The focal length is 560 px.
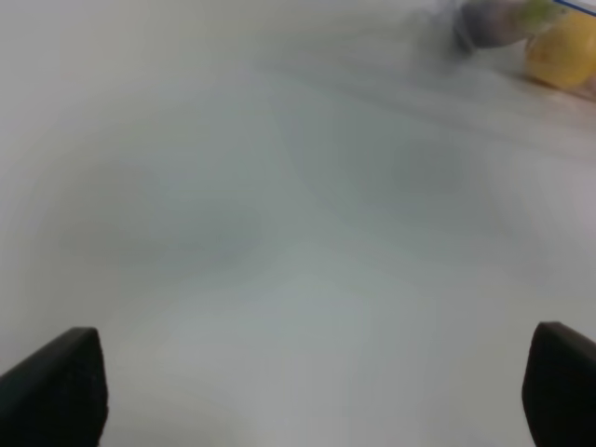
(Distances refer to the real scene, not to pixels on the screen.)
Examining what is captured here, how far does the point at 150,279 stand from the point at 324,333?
13.1 cm

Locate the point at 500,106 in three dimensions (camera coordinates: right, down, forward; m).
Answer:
(0.190, -0.116, 0.548)

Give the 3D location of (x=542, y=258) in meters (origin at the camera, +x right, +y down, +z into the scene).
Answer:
(0.196, 0.026, 0.466)

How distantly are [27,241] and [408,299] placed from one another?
11.08 inches

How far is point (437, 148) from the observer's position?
0.507 meters

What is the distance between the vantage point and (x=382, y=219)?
46.1 centimetres

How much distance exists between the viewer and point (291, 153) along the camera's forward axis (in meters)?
0.478

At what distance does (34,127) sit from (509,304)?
1.313ft

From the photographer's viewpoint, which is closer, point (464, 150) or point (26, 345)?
point (26, 345)

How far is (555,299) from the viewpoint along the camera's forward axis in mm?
445

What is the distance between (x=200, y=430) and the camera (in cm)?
36.0

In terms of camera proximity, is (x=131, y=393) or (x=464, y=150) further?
(x=464, y=150)

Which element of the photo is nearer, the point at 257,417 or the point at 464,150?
the point at 257,417

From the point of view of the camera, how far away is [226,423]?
36.4 centimetres

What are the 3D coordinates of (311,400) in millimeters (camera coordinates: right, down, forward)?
(6, 116, 378)

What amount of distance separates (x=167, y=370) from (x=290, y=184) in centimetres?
17.4

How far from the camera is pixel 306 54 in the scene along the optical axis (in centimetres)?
54.7

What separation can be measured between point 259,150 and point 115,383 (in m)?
0.213

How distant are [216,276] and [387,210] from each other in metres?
0.151

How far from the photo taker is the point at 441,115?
1.729 feet

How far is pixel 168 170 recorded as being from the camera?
45.1 centimetres
